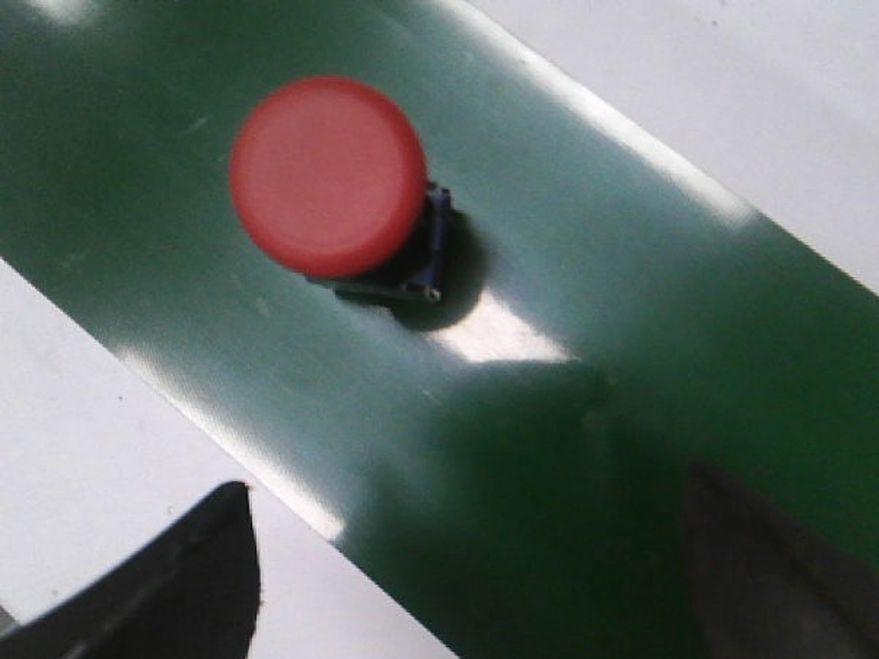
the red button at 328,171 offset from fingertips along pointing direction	0.5 inches
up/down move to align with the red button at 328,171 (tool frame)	Up 2.2 inches
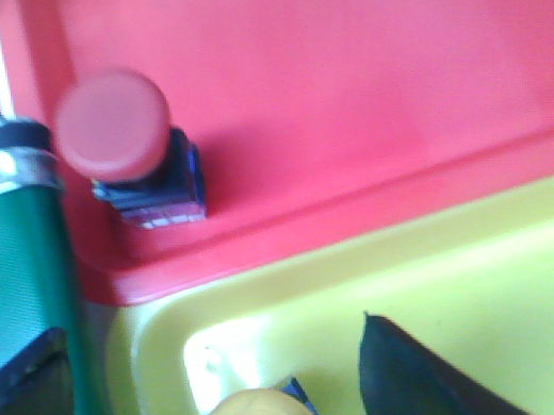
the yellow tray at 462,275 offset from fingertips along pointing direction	3.9 inches
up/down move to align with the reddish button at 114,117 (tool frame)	Up 1.7 inches
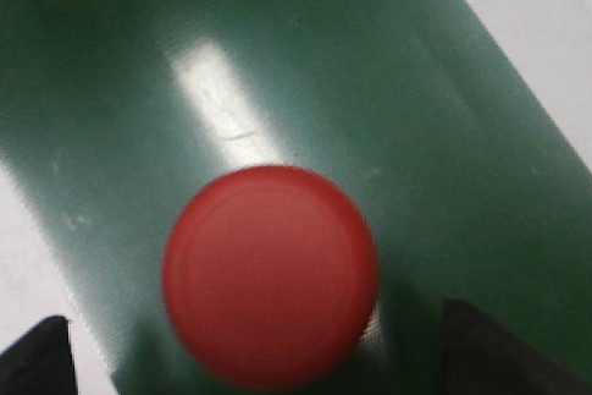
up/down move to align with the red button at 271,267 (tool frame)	Up 0.8 inches
